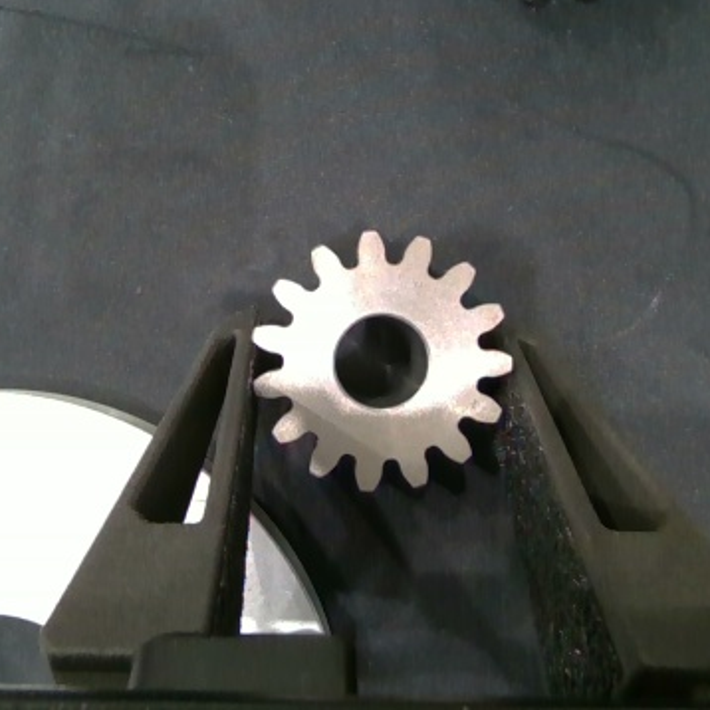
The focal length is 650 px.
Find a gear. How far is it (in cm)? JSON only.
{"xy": [381, 409], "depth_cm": 11.0}
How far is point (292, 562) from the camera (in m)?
0.12
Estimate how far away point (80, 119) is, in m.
0.13
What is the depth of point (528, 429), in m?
0.10
